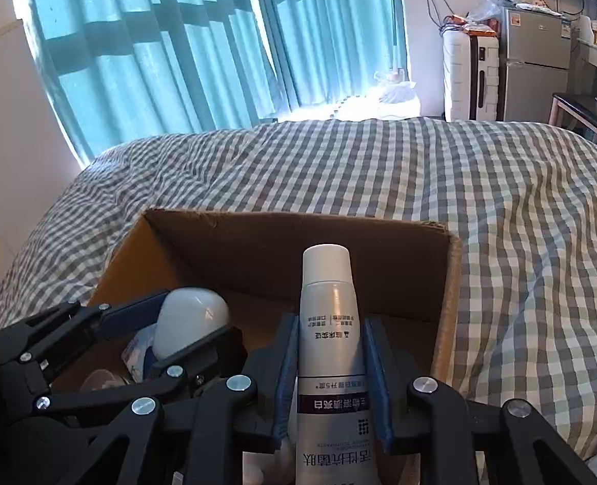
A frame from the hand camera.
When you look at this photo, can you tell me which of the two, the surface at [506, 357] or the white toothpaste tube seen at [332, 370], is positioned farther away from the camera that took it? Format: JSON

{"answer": "surface at [506, 357]"}

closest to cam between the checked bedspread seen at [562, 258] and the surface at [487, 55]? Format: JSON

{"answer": "checked bedspread seen at [562, 258]"}

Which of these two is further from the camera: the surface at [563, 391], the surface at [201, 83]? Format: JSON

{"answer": "surface at [201, 83]"}

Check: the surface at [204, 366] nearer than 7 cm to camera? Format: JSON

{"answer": false}

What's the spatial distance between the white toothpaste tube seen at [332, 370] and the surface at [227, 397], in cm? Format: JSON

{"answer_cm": 4.1}

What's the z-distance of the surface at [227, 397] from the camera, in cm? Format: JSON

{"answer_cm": 7.1}

